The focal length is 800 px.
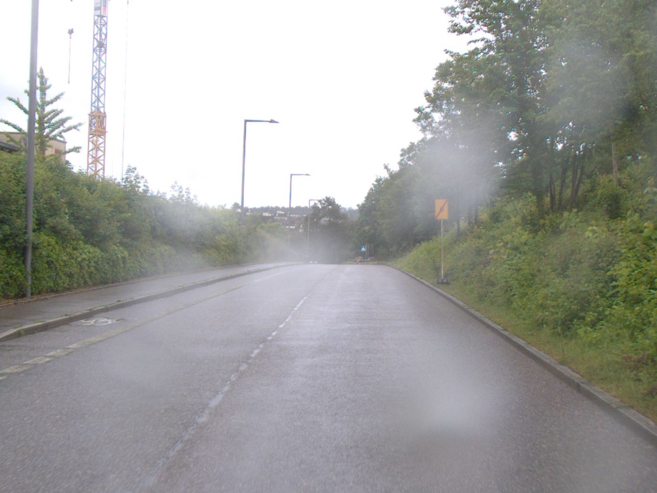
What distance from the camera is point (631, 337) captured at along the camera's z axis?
9.09 meters

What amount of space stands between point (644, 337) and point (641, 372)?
909 mm

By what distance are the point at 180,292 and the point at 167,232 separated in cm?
976

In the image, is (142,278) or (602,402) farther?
(142,278)

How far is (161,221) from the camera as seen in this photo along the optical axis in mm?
31171

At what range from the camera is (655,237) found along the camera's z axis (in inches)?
462

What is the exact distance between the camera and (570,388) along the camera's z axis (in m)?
8.08

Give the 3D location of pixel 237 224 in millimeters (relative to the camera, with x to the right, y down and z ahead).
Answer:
(-5056, -1170, 45182)

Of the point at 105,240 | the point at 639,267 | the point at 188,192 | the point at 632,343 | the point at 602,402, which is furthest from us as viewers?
the point at 188,192

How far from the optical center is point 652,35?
14.4 metres

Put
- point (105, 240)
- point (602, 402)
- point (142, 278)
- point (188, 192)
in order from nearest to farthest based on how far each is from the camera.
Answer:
point (602, 402), point (105, 240), point (142, 278), point (188, 192)

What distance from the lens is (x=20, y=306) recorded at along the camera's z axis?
1610 cm

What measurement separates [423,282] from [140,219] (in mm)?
9642

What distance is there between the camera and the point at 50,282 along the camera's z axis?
18043 mm

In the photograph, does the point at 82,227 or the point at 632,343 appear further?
the point at 82,227

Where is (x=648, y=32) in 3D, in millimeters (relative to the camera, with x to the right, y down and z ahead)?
(5720, -3659, 14066)

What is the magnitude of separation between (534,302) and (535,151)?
1063 cm

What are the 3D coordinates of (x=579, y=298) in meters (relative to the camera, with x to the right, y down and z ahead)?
(3.63, 0.72, 11.47)

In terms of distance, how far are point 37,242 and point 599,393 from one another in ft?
42.9

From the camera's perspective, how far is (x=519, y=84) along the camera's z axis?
23224mm

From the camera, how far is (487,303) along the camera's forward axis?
16.5m

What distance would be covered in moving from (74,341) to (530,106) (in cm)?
1556

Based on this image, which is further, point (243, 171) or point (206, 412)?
point (243, 171)
